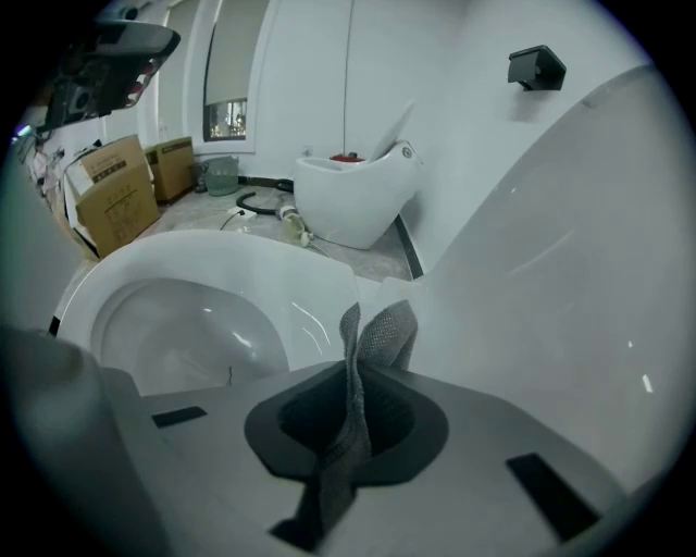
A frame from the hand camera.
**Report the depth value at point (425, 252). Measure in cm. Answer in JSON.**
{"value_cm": 93.3}

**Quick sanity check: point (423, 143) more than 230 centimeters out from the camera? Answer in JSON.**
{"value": false}

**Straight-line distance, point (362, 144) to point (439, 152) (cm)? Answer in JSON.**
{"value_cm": 72.2}

